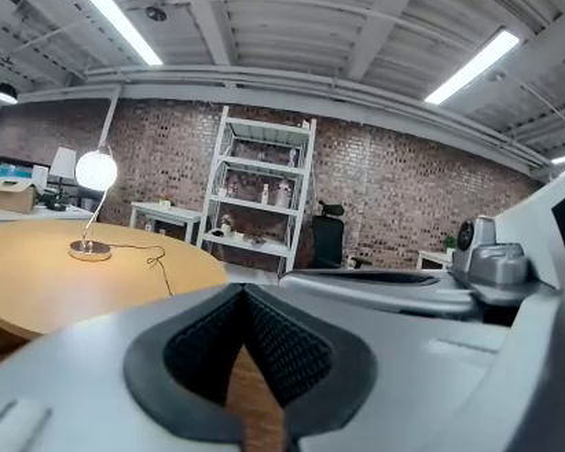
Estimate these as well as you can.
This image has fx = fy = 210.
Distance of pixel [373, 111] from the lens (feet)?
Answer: 8.5 feet
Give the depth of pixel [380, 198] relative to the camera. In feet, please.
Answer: 8.9 feet
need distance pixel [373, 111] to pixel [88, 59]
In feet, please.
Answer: 15.3 feet
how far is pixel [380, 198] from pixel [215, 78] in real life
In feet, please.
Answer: 9.0 feet
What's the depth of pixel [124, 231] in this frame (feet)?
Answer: 3.1 feet
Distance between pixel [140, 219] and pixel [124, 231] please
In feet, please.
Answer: 6.6 feet
